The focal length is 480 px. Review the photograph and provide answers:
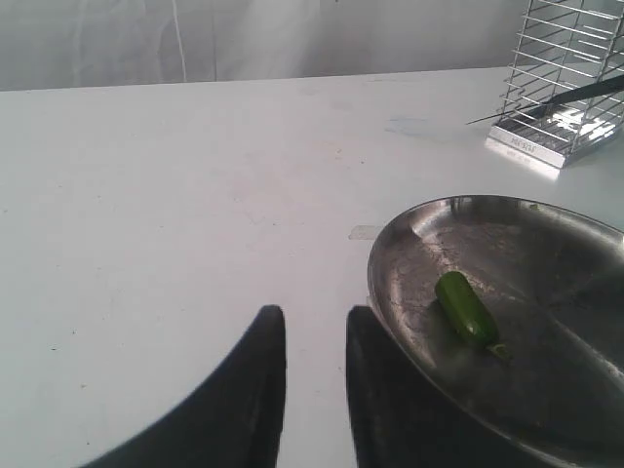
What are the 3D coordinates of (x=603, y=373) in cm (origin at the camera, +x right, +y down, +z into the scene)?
(18.1, 10.0, 30.1)

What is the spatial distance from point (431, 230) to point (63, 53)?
597mm

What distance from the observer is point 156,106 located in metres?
0.628

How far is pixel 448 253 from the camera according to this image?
39.4 cm

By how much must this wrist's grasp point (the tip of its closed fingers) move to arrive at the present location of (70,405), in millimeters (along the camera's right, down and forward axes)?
(-133, 73, 146)

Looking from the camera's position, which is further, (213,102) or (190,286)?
(213,102)

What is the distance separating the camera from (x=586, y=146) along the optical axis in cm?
56.3

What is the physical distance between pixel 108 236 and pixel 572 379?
13.65 inches

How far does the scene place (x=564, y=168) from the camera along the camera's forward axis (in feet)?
1.772

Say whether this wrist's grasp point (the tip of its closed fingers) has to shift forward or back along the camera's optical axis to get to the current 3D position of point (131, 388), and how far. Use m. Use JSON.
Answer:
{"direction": "forward", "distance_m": 0.156}

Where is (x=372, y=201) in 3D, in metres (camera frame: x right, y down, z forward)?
(0.059, -0.011, 0.456)

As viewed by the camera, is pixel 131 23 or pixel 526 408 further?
pixel 131 23

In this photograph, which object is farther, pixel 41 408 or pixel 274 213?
pixel 274 213

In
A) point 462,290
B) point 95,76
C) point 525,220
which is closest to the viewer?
point 462,290

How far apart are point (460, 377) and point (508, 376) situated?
0.030m

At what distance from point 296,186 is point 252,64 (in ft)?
1.181

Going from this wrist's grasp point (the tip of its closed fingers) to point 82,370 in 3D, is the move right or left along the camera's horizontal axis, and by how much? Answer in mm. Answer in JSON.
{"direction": "left", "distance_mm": 136}

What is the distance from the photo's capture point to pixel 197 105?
641mm

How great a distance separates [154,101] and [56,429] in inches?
18.75

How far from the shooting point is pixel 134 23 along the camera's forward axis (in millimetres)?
699

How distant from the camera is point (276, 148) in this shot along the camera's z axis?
0.539 meters

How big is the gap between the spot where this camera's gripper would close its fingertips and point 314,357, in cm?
18.9

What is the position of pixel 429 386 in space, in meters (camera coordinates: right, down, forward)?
(0.020, 0.029, 0.081)

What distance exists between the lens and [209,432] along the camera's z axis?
6.7 centimetres

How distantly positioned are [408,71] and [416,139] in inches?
11.43

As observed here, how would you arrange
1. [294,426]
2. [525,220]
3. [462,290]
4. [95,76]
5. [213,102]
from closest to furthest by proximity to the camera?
[294,426]
[462,290]
[525,220]
[213,102]
[95,76]

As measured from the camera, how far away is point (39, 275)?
349mm
